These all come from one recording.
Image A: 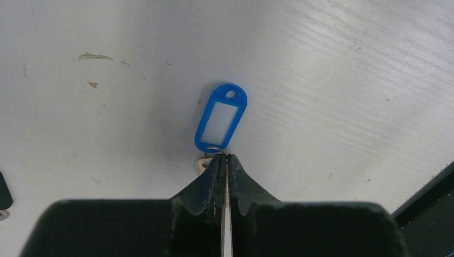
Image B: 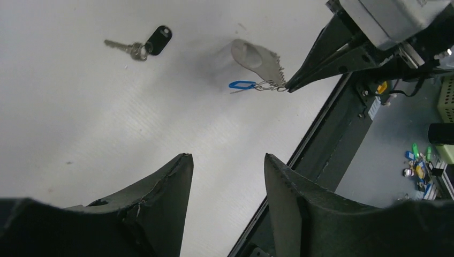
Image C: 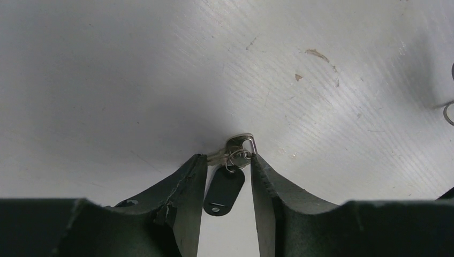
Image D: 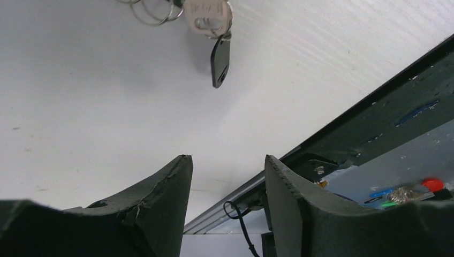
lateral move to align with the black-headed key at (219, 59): Left: 0.5 centimetres.
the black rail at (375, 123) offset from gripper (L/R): Right: 16.8 centimetres.
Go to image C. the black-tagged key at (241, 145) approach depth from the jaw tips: 1.0 centimetres.
